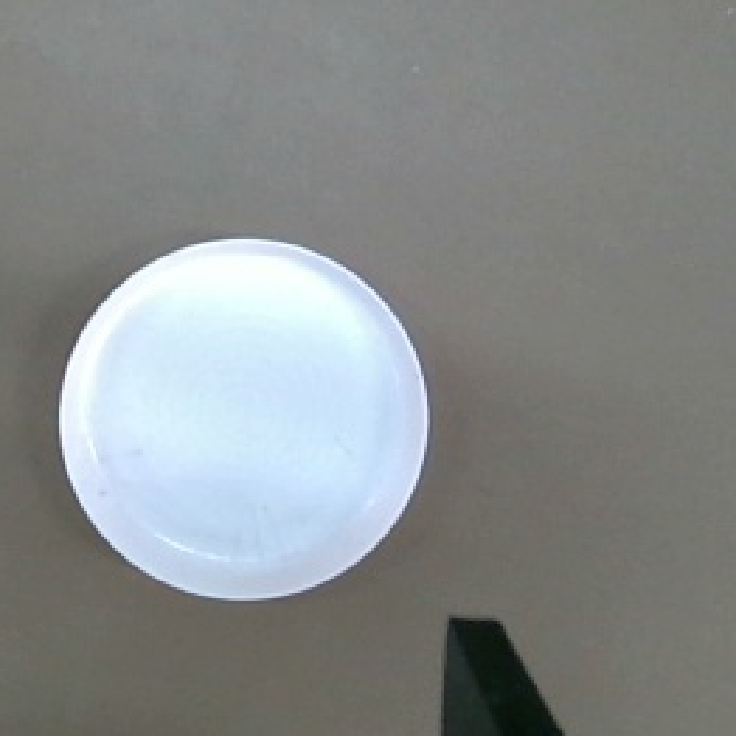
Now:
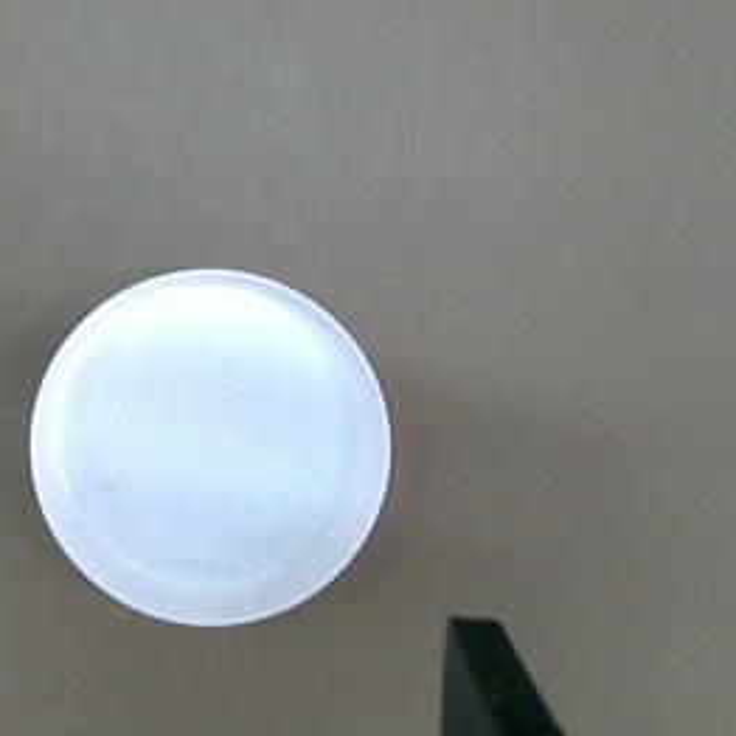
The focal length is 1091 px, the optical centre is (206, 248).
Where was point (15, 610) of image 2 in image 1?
[32, 573]
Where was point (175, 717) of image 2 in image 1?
[189, 688]
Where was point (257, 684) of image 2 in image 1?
[273, 659]
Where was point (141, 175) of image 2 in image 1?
[189, 137]
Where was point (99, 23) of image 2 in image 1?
out of view
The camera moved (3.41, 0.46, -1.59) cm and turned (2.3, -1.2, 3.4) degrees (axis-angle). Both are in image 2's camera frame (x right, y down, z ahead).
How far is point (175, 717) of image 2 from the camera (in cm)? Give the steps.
Same point in image 1: (189, 688)
Lens distortion: small
With the camera's turn undone = (189, 688) rotated by (-2.3, 1.2, -3.4) degrees = (240, 739)
Parallax in x = 240 - 175 = 65 px
Pixels from centre = 240 - 206 = 34 px
Depth = (focal length * move right - pixels from centre * move ahead) / parallax = (1091 * 3.41 - 34 * (-1.59)) / 65 = (3720.31 - (-54.06)) / 65 = 3774.37 / 65 = 58.1 cm
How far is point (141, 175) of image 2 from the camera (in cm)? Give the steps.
Same point in image 1: (189, 137)
Lens distortion: small
With the camera's turn undone = (189, 137) rotated by (-2.3, 1.2, -3.4) degrees = (207, 182)
Parallax in x = 207 - 141 = 66 px
Pixels from centre = 207 - 206 = 1 px
Depth = (focal length * move right - pixels from centre * move ahead) / parallax = (1091 * 3.41 - 1 * (-1.59)) / 66 = (3720.31 - (-1.59)) / 66 = 3721.9 / 66 = 56.4 cm
